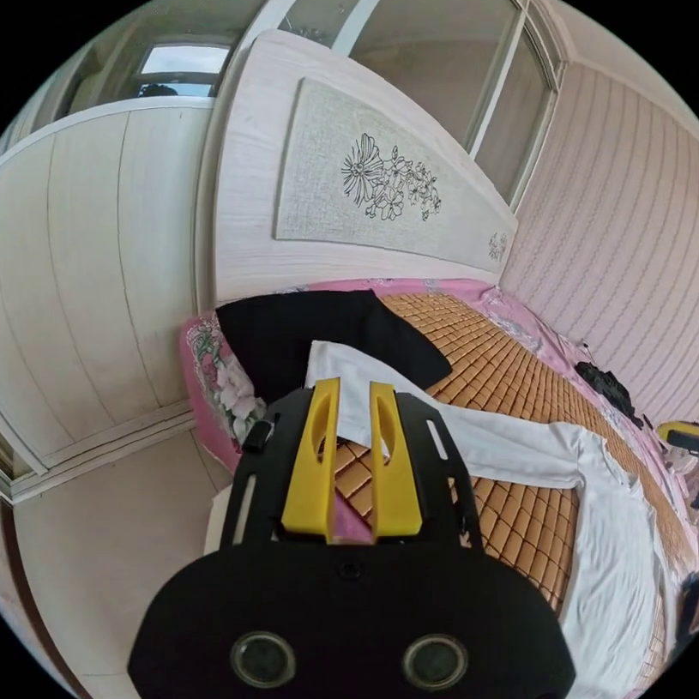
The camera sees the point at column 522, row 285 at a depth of 154.3cm.
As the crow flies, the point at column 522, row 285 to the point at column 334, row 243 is 164.3cm.
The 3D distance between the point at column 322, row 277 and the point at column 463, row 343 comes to 43.9cm.
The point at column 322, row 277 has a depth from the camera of 67.2cm.
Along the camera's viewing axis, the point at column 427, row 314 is 74.0cm out.
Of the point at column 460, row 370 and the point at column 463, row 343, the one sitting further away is the point at column 463, row 343.
